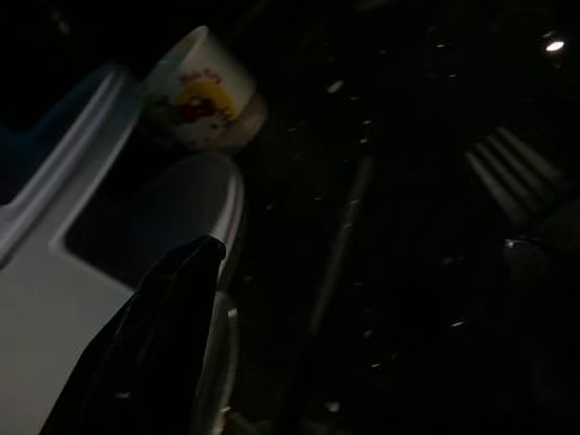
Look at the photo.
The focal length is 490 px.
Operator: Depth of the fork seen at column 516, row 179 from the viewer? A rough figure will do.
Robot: 6 in
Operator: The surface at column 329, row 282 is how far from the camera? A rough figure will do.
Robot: 9 in
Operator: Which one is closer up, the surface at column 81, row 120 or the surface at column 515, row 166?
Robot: The surface at column 515, row 166
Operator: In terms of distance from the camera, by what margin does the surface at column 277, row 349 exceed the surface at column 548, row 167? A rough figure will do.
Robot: 3 in
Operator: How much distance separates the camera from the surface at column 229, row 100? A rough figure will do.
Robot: 15 in
